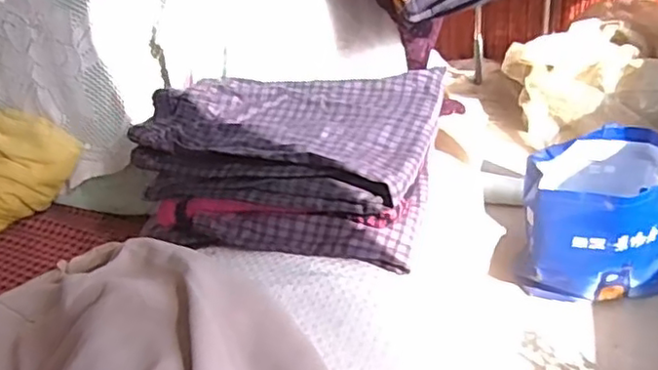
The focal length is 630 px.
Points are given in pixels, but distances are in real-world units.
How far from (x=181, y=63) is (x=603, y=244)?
0.87m

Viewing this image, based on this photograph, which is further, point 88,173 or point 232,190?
point 88,173

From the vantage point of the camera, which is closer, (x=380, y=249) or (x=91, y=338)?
(x=91, y=338)

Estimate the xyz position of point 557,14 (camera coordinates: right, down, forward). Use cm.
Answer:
(88.3, -66.1, 246.8)

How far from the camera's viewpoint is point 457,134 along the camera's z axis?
2.12 metres

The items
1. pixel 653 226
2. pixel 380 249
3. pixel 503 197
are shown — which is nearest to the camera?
pixel 380 249

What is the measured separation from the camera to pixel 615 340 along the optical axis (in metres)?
1.26

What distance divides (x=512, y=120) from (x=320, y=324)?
70.99 inches

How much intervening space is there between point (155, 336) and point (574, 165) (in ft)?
3.76

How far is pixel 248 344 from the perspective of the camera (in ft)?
1.59

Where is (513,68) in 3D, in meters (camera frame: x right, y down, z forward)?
(0.626, -0.394, 2.160)

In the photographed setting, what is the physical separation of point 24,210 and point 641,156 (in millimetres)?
1213

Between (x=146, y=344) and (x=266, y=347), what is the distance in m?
0.10

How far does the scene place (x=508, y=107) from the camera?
2.27m

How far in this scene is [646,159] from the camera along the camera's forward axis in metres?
1.36

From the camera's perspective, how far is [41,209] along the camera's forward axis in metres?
0.98

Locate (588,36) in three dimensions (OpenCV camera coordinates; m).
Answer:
(0.842, -0.482, 2.072)

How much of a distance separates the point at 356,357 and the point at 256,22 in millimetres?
476

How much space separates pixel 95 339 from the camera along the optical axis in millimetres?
527

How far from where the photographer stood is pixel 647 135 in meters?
1.34

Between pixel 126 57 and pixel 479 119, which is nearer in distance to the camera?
pixel 126 57

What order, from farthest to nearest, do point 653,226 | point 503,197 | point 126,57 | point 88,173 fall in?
point 503,197
point 653,226
point 88,173
point 126,57

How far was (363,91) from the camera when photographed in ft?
2.42
